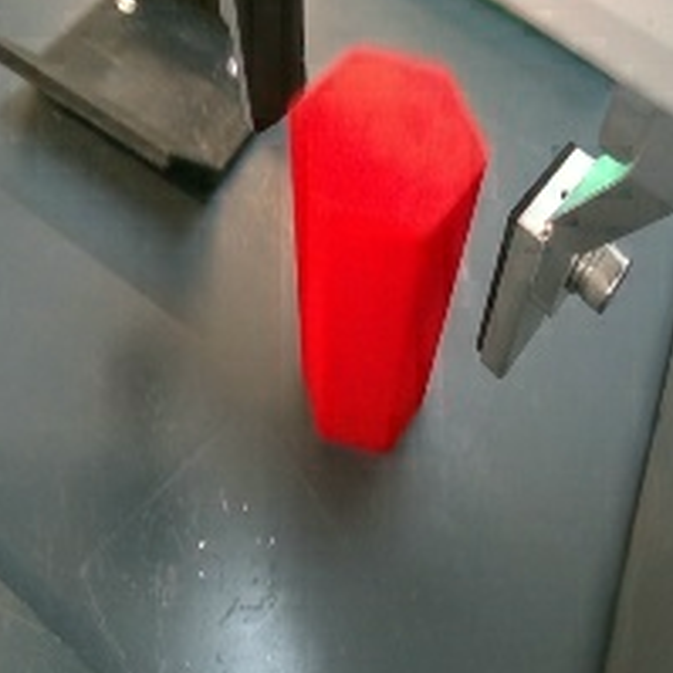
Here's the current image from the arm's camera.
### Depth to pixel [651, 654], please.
roughly 161 mm

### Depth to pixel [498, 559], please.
roughly 189 mm

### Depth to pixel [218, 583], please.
roughly 185 mm

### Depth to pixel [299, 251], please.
roughly 152 mm

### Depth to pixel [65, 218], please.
roughly 245 mm

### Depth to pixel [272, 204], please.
roughly 251 mm

